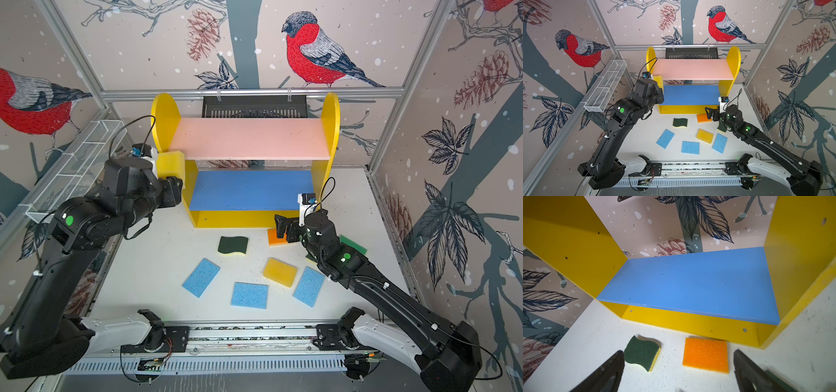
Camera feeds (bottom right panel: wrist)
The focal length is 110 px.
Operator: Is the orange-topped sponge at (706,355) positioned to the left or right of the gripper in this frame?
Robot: right
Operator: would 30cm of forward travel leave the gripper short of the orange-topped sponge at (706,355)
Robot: no
